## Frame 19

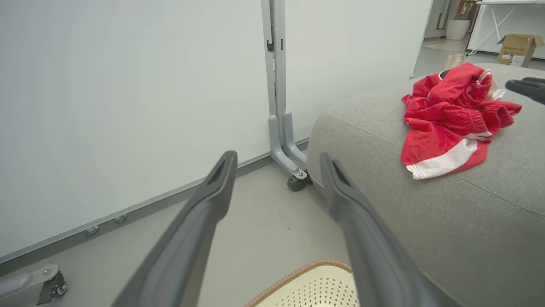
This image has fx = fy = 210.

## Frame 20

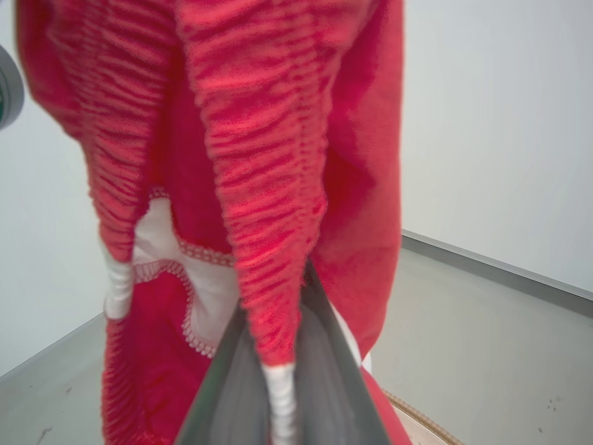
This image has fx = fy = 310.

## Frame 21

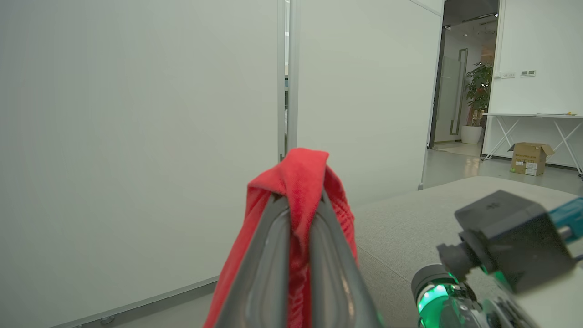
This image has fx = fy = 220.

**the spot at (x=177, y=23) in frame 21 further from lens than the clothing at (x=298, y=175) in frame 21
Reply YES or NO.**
YES

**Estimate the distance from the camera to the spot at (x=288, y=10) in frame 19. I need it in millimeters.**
Approx. 684 mm

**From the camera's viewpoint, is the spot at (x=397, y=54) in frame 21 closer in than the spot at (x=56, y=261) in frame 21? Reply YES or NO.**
NO

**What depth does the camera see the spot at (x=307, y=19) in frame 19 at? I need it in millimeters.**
Approx. 734 mm

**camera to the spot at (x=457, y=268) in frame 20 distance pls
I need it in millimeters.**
Approx. 880 mm

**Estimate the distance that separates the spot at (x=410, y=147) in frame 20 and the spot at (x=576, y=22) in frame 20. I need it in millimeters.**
Approx. 350 mm

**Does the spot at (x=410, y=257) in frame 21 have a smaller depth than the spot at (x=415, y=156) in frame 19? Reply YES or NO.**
NO

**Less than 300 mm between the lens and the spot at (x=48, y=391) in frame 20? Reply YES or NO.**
NO

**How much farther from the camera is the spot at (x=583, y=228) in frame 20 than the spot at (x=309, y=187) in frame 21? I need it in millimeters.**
531 mm

